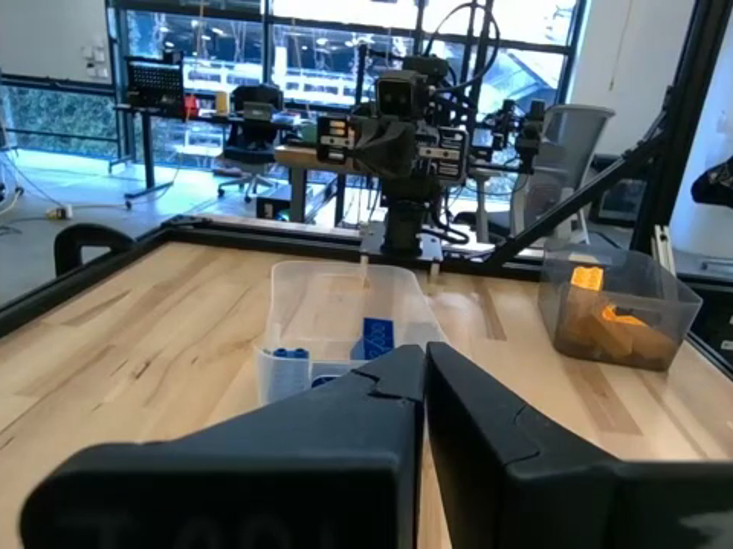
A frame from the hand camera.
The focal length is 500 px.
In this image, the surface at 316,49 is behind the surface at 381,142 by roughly 342 cm.
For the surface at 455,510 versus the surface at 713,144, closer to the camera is the surface at 455,510.
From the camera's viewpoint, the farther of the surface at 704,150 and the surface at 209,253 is the surface at 704,150.
